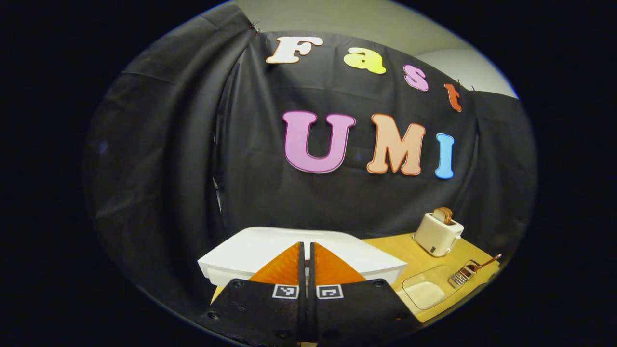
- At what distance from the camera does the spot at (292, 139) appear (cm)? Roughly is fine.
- About 62 centimeters.
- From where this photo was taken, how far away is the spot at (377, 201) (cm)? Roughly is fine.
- About 68 centimeters.
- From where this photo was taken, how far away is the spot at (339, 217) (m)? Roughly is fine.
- About 0.69 meters.
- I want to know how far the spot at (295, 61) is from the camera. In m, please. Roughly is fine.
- About 0.54 meters.
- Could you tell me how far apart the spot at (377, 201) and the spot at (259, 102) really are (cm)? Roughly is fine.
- About 75 centimeters.
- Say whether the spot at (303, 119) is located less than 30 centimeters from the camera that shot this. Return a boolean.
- False
